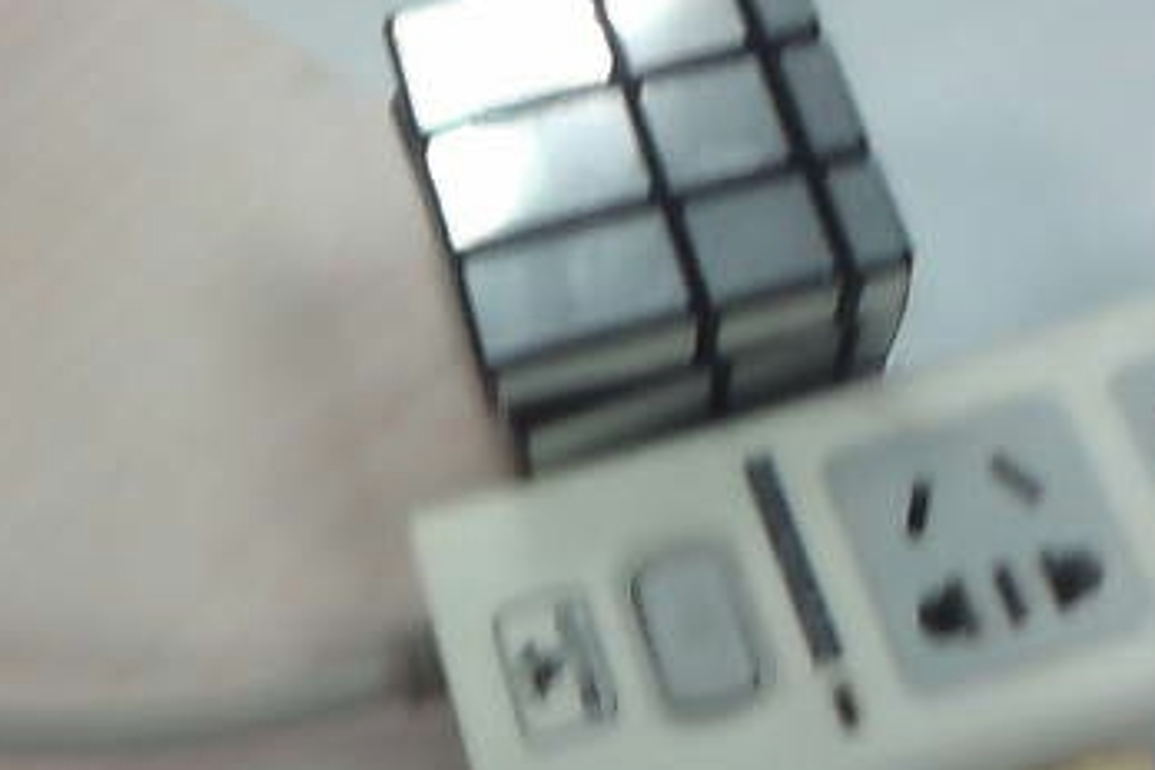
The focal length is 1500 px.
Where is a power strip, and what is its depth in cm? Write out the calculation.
Location: (741, 642)
Endpoints: (1011, 346), (1128, 741)
Size in the image = sqrt((1128 - 1011)**2 + (741 - 346)**2) = 412 px
True size ~ 5.4 cm
Distance = focal length * true size / size in the image = 1500 * 5.4 / 412 = 19.7 cm
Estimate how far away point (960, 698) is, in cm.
18.8
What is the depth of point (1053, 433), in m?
0.202
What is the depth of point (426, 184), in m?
0.197
